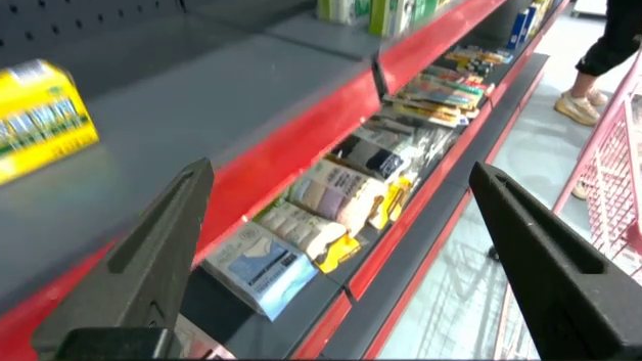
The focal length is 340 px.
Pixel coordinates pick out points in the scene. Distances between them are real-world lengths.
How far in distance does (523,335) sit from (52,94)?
125.7 cm

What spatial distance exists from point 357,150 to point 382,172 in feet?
0.273

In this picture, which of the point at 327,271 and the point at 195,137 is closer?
the point at 195,137

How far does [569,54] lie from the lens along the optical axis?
2.569 m

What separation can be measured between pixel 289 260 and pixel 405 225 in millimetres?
286

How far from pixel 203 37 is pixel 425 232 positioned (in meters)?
0.981

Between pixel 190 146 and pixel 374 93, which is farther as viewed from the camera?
pixel 374 93

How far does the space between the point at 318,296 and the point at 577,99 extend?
2.098 meters

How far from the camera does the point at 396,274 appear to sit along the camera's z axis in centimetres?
104.8

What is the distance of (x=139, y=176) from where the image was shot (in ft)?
0.675

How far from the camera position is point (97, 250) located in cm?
16.8

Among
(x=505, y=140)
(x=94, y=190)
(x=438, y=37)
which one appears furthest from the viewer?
(x=505, y=140)

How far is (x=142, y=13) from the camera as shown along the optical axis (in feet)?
1.444

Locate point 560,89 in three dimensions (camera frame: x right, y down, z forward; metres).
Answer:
(1.543, -0.586, 2.174)

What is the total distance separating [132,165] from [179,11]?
1.172ft

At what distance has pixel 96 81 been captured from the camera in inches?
12.39

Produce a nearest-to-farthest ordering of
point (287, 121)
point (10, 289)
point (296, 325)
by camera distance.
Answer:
point (10, 289) < point (287, 121) < point (296, 325)

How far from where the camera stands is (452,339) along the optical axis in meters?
1.043

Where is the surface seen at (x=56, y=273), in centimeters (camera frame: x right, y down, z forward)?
(-12.5, 4.4, 15.7)

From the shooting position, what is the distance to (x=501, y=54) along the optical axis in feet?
4.384

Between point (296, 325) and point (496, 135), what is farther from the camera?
point (496, 135)

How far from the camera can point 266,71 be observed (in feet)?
1.022

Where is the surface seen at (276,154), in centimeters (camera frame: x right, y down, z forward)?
(-3.2, -1.8, 24.4)
